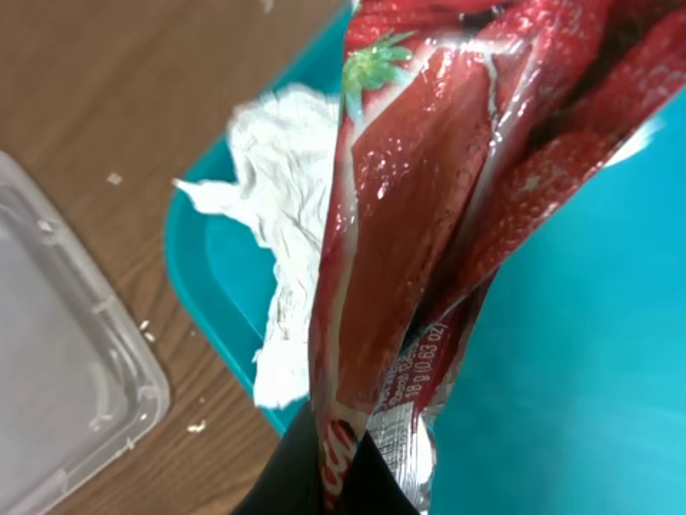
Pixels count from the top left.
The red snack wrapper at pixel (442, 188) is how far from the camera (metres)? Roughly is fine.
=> 0.08 m
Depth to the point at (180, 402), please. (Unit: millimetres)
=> 256 mm
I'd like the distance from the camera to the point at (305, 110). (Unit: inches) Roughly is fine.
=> 8 in
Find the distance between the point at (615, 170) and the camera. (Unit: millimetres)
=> 183 mm
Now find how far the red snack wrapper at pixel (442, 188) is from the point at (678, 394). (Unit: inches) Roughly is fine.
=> 7 in
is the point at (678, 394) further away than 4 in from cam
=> yes
